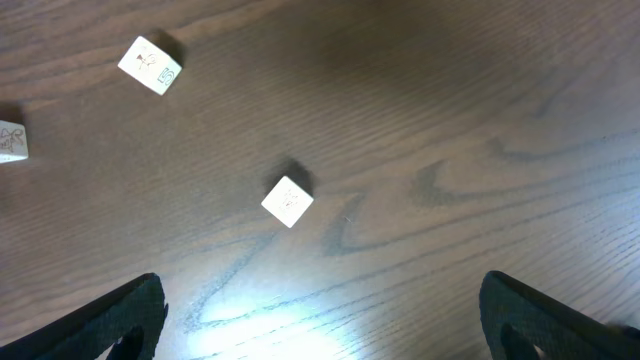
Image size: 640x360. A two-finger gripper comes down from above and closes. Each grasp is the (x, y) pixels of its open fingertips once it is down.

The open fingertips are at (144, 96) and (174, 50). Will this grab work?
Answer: Yes

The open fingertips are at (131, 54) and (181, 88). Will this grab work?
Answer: Yes

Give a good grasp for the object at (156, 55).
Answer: [[150, 107], [163, 35]]

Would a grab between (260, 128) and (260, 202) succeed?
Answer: No

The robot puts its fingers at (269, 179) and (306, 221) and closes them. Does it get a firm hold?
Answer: Yes

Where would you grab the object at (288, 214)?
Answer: [[265, 180], [312, 220]]

